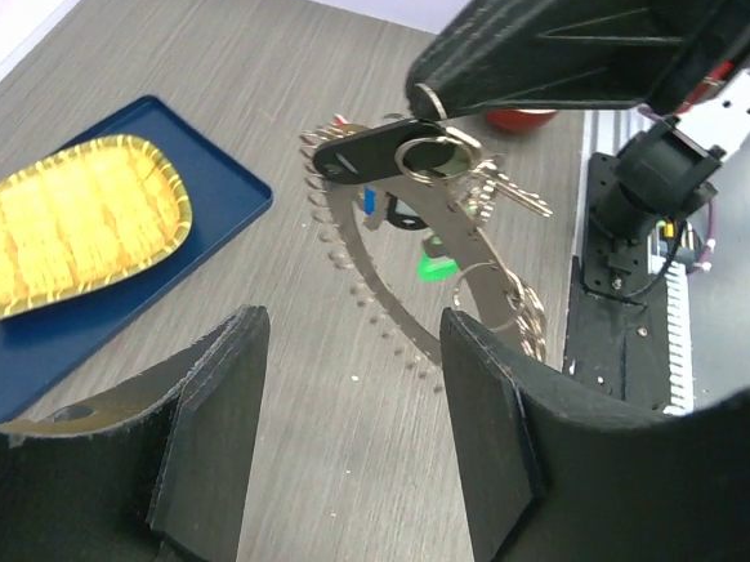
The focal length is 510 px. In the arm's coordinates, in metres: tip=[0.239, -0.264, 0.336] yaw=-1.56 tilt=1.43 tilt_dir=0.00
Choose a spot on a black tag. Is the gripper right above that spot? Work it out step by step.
Black tag: pixel (358, 159)
Where the gripper would land: (334, 477)
Gap right in the image ≈ 0.000 m
Gap up in the image ≈ 0.045 m
Image right, in the arm's axes = (cos(yaw), sin(yaw)) = (cos(-1.56), sin(-1.56)) = (0.011, -1.000)
Image up, in the arm's axes = (-sin(yaw), cos(yaw)) = (1.000, 0.011)
Move = gap right × image right + gap up × image up = 0.000 × (0.011, -1.000) + 0.045 × (1.000, 0.011) = (0.045, 0.000) m
Goal = tip + move = (0.239, -0.264) + (0.045, 0.000) = (0.284, -0.264) m
Length of the move = √(0.045² + 0.000²) = 0.045 m
Lined up (within 0.02 m)? 0.045 ≥ 0.02, so no
